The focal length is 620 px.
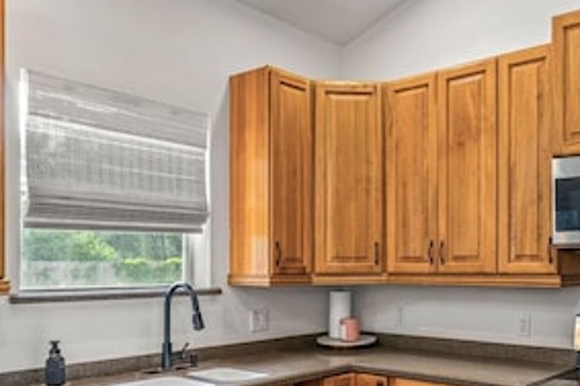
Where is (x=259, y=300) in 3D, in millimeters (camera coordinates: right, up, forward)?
(-162, -621, 3543)

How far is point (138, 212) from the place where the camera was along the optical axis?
312 cm

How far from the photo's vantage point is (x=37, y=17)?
2873 millimetres

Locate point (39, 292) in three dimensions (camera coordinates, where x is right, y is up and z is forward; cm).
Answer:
(-104, -44, 278)

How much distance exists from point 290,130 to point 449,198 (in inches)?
36.2

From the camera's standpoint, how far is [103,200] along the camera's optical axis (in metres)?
2.99

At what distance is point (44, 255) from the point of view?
2854 mm

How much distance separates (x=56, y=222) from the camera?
285 centimetres

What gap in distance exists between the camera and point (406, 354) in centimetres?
344

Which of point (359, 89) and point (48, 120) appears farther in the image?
point (359, 89)

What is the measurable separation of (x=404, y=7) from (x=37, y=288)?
2.57 meters

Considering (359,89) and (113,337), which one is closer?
(113,337)

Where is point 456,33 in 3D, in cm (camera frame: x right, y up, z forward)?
(96, 90, 359)

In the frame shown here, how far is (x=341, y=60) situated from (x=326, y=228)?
4.44ft

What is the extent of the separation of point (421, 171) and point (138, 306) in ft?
5.24

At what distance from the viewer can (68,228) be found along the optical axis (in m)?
2.91

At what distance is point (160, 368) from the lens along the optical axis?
3.04 metres

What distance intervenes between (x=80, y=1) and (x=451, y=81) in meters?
1.77

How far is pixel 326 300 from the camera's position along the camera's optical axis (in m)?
3.89

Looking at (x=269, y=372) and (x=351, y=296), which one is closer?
(x=269, y=372)

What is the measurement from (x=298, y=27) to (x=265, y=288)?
5.26ft
